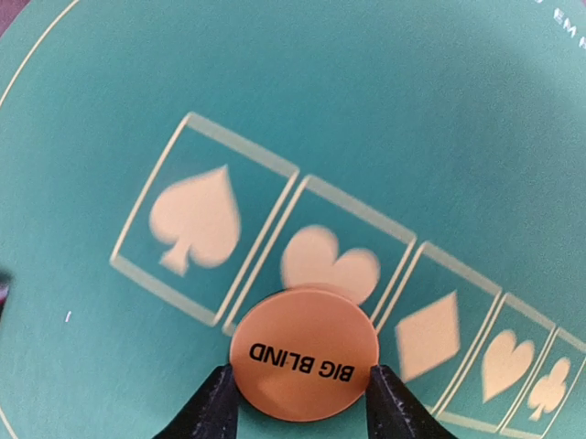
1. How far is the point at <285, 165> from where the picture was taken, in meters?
Estimated at 0.098 meters.
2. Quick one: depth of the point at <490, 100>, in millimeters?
The point at <490, 100> sits about 104 millimeters away.
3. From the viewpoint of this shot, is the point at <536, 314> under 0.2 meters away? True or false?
True.
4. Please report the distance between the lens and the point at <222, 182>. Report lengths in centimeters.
9.6 centimeters or so.
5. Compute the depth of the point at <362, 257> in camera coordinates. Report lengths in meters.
Maybe 0.098 meters.
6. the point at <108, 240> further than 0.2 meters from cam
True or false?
False.
